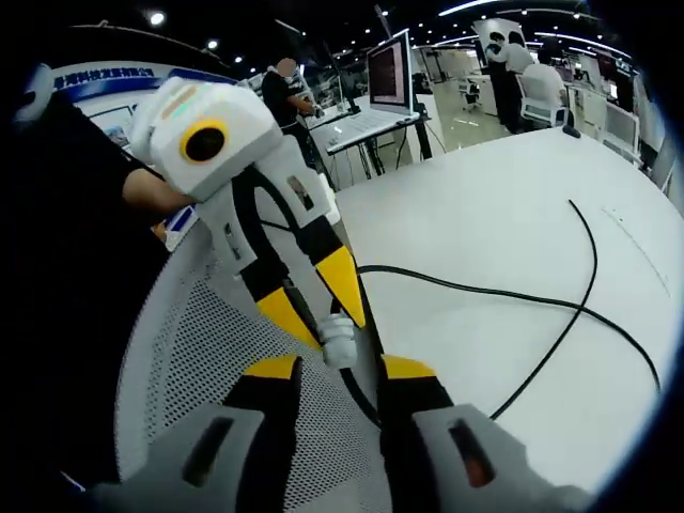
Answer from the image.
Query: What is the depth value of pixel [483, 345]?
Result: around 22.0 centimeters
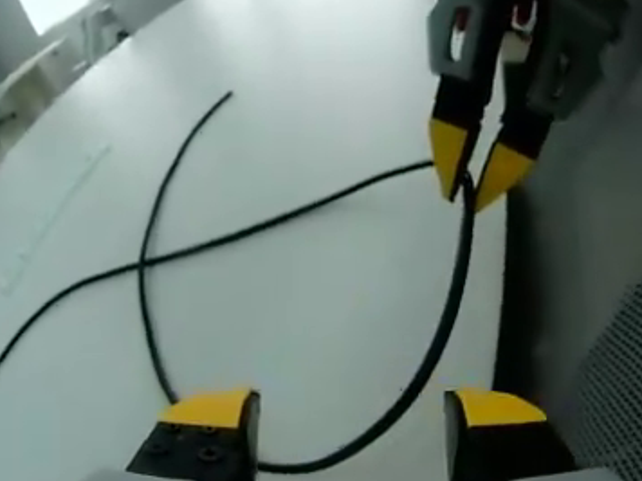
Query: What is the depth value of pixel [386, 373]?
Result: around 22.9 centimeters
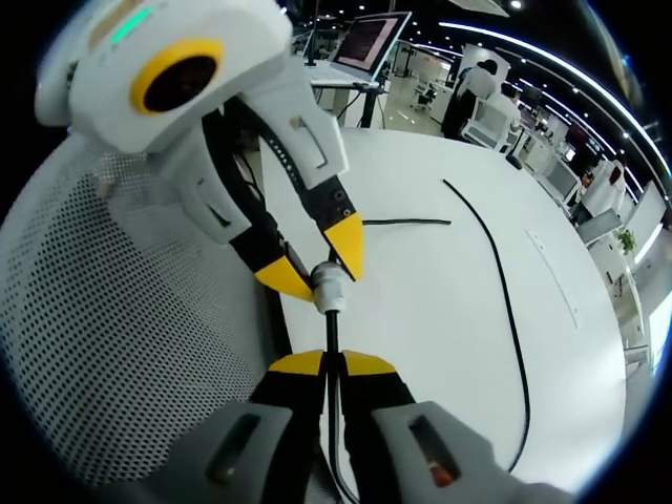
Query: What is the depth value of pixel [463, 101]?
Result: around 246.1 centimeters
